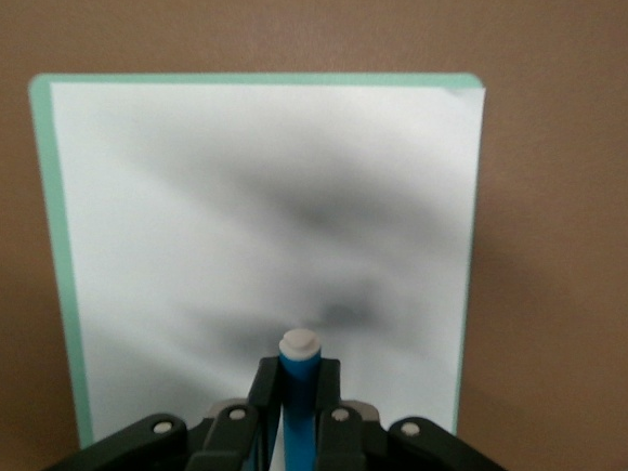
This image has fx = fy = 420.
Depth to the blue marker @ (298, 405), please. Depth: 15.1cm.
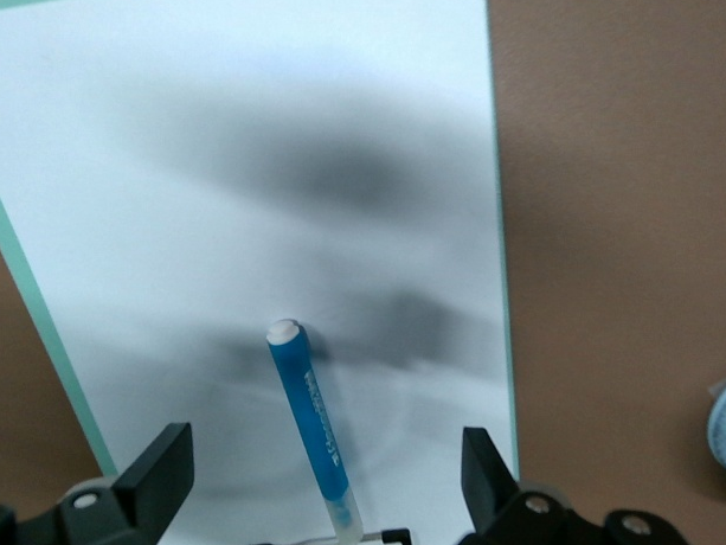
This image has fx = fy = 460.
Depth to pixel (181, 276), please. Depth: 20.7cm.
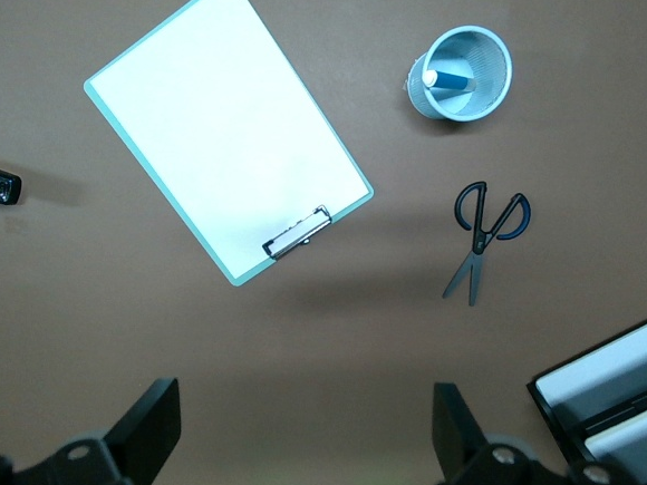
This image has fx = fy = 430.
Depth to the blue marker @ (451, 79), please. Depth: 43.9cm.
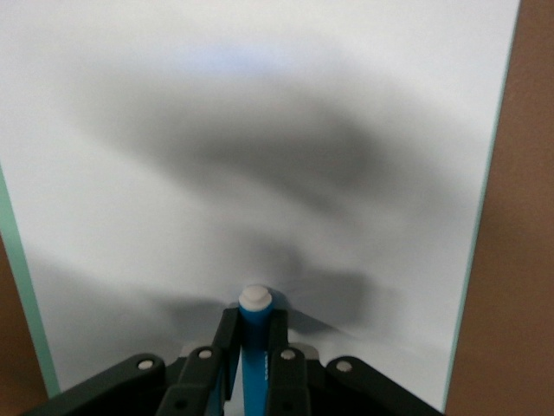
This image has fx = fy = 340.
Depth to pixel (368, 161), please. Depth: 13.8cm.
